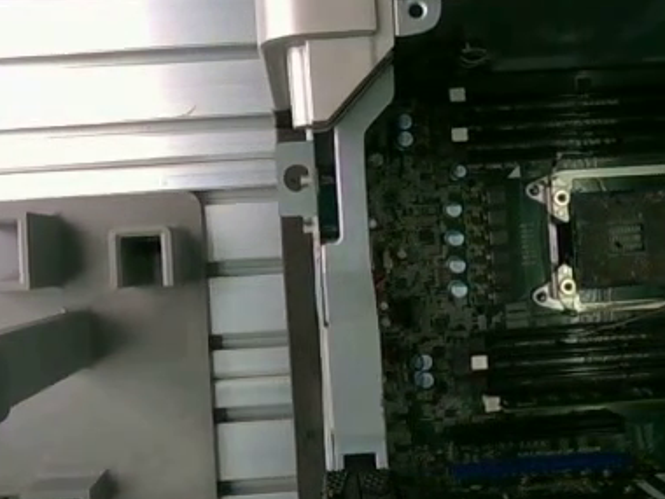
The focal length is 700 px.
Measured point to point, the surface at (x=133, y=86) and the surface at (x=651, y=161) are 28.1 cm apart.
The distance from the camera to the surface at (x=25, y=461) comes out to 37.0 cm.
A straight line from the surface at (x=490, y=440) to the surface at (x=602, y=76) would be 20.0 cm long.
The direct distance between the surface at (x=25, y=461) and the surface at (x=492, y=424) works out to 24.8 cm.
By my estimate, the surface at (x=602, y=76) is 36.6 cm from the camera.
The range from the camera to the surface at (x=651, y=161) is 36.5 cm.
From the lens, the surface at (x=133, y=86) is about 37.7 cm away.
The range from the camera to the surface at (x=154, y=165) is 37.8 cm.
